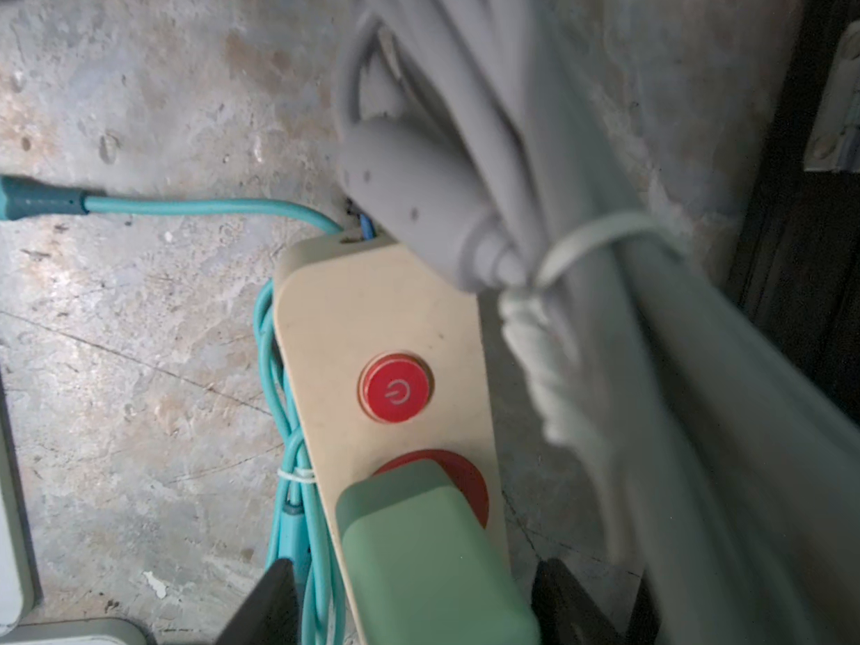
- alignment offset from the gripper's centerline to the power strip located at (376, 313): left: 0.007 m, then up: 0.043 m
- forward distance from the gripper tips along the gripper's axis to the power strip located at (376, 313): 0.032 m
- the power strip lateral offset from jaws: left: 0.007 m
